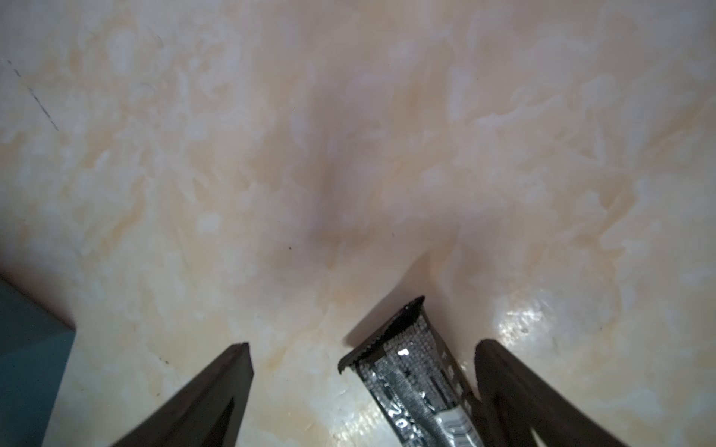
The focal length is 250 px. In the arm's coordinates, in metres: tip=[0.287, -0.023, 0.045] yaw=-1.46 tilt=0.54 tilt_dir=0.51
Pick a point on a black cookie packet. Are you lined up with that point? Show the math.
Black cookie packet: at (404, 364)
Going straight down, the gripper lands at: (371, 338)
Error right in the picture ≈ 0.015 m
Error up in the picture ≈ -0.008 m
Picture right, in the arm's axes = (cos(yaw), sin(yaw)) = (cos(-1.46), sin(-1.46)) = (0.111, -0.994)
Picture up, in the arm's axes = (-sin(yaw), cos(yaw)) = (0.994, 0.111)
Move = error right × picture right + error up × picture up = 0.015 × (0.111, -0.994) + (-0.008) × (0.994, 0.111) = (-0.006, -0.016) m
Goal = tip + move = (0.287, -0.023) + (-0.006, -0.016) = (0.281, -0.039) m
Distance to move = √((-0.006)² + (-0.016)²) = 0.017 m
Lined up (within 0.02 m)? 0.017 < 0.02, so yes
